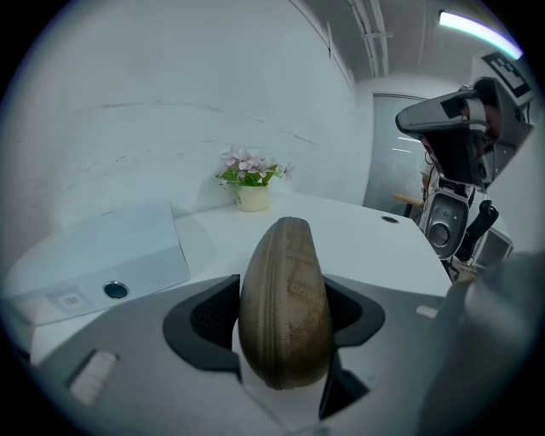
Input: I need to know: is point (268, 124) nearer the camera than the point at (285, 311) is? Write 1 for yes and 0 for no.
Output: 0
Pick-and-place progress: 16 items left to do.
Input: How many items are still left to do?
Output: 16 items
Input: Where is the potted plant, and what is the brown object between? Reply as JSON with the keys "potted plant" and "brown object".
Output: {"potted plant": "on the white table", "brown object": "between the black gripper fingers"}
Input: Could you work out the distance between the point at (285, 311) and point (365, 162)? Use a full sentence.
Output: Measured in 3D, the distance from the point at (285, 311) to point (365, 162) is 250.3 cm.
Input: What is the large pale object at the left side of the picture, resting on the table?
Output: A white box
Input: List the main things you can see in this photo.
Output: Brown oblong object, black gripper fingers, potted flowers, white box, white table, robot arm
